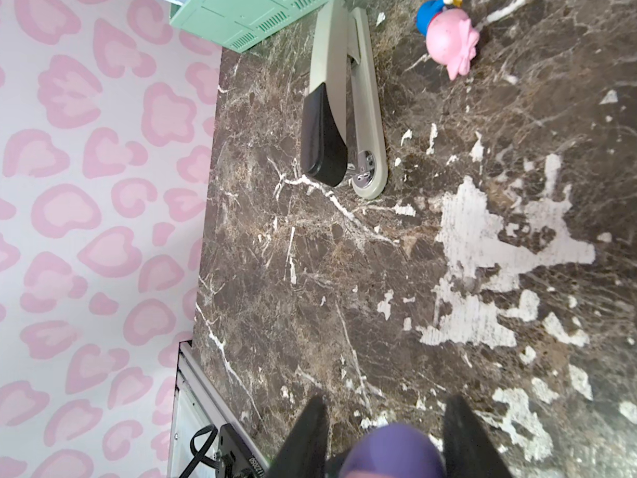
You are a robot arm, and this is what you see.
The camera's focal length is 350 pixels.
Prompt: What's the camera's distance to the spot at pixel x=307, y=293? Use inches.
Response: 13.8 in.

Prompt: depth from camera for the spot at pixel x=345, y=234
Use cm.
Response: 30.3 cm.

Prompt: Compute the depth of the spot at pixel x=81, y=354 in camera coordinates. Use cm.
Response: 59.9 cm.

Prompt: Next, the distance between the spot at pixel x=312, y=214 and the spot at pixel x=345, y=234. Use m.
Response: 0.054 m.

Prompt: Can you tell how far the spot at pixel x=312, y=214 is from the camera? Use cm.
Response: 34.5 cm.

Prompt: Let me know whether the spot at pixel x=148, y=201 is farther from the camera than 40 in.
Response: No.

